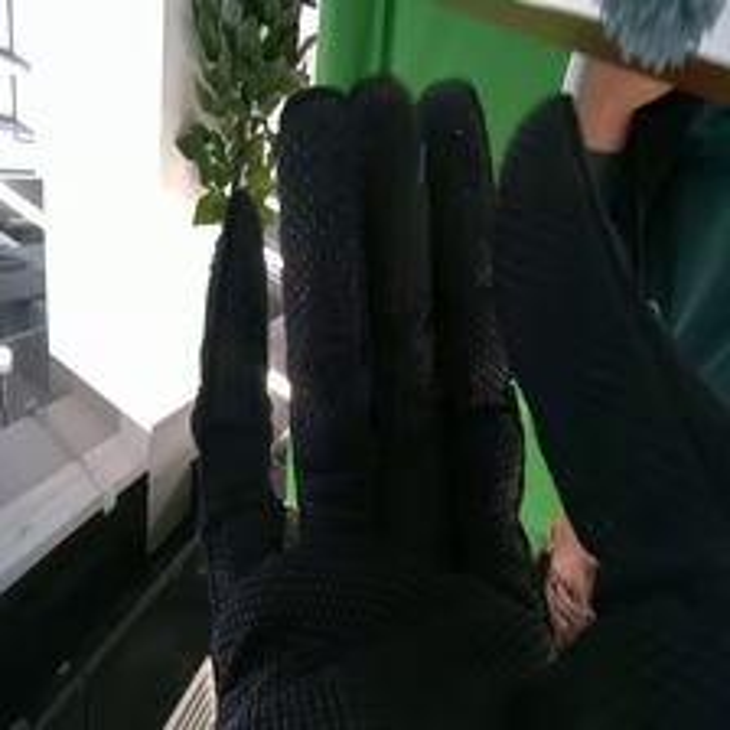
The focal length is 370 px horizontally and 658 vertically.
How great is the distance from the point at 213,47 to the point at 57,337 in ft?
6.471

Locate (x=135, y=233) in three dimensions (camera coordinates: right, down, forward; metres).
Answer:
(-1.625, -0.507, 2.545)

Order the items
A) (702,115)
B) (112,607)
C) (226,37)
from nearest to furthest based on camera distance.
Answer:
1. (702,115)
2. (226,37)
3. (112,607)

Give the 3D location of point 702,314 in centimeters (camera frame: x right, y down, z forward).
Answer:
(48.1, -3.9, 52.6)

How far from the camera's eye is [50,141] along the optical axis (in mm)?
2629

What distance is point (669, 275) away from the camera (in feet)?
1.773

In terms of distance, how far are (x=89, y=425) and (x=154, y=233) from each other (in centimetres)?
123.2

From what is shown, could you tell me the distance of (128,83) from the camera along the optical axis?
236.0cm

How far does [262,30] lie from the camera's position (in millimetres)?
2183

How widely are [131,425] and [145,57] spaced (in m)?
1.545

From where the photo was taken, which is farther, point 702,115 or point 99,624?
point 99,624

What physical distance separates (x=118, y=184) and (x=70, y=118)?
457mm

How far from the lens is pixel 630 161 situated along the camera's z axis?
0.542 metres

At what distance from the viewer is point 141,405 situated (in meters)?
2.794

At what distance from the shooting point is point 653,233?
1.792 feet

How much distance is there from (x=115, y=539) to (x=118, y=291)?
101.8 centimetres

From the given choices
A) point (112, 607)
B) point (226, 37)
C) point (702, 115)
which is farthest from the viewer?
point (112, 607)

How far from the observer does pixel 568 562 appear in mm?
720

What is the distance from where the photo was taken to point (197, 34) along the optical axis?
228.8cm

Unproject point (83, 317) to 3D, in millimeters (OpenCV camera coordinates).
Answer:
(-2204, -194, 2817)

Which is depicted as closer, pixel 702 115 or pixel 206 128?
pixel 702 115

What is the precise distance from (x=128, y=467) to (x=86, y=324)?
72.2 centimetres

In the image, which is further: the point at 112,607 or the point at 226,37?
the point at 112,607
